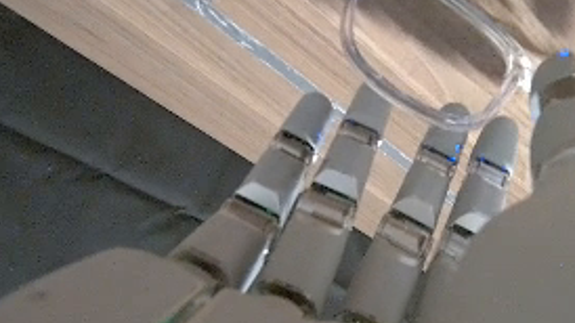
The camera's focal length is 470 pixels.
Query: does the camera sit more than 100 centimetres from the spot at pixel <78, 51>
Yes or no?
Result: No.
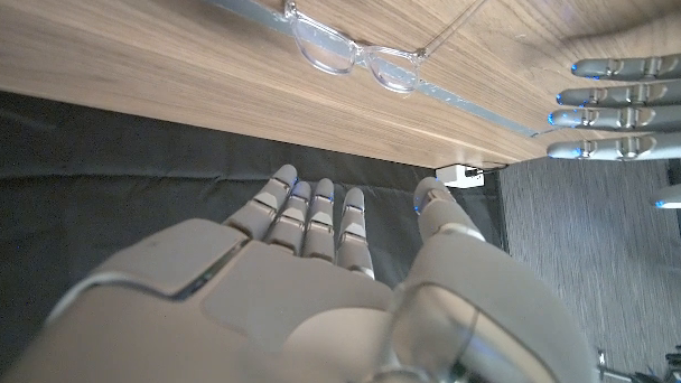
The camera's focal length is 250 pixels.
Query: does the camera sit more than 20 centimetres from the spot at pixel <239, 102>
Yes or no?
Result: Yes.
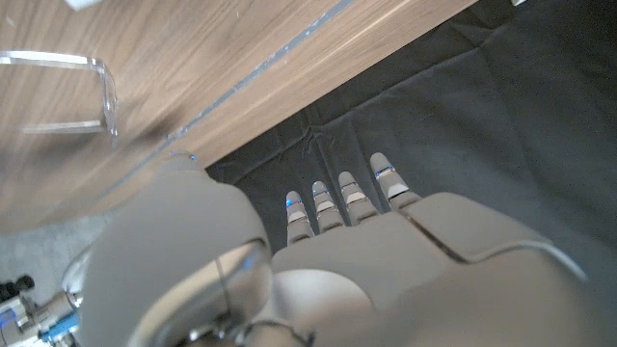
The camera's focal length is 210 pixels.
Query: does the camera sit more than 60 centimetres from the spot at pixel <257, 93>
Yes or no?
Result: No.
